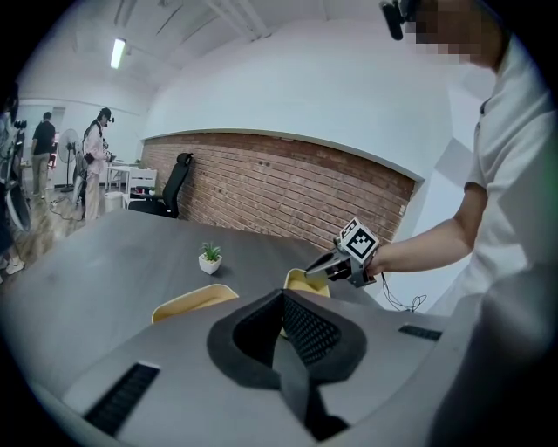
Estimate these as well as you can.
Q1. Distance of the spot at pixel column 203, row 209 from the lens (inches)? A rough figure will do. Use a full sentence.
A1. The estimated depth of the spot at pixel column 203, row 209 from the camera is 55in.

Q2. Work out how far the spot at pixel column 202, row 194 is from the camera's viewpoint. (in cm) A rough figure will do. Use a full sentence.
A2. From where the picture was taken, the spot at pixel column 202, row 194 is about 137cm away.

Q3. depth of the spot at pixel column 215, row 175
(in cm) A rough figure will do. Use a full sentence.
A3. The camera is separated from the spot at pixel column 215, row 175 by 126cm.

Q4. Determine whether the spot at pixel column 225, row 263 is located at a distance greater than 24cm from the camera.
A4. Yes

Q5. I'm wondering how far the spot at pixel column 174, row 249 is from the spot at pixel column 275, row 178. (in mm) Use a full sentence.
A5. As the crow flies, the spot at pixel column 275, row 178 to the spot at pixel column 174, row 249 is 837mm.

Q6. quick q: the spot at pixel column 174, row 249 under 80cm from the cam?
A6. Yes

